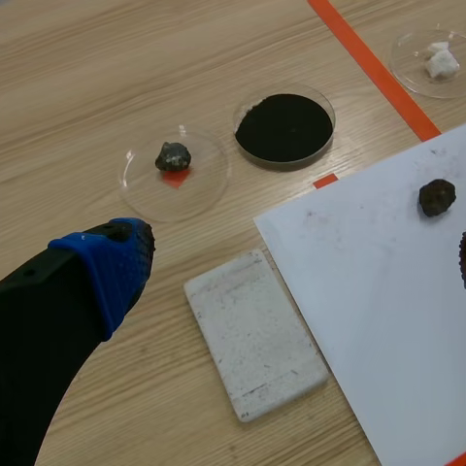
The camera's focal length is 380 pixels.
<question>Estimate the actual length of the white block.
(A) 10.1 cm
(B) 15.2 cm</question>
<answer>A</answer>
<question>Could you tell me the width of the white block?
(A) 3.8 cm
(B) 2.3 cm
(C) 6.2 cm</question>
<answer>C</answer>
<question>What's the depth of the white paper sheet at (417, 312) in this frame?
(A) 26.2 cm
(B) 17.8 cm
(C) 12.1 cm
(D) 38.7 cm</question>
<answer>A</answer>
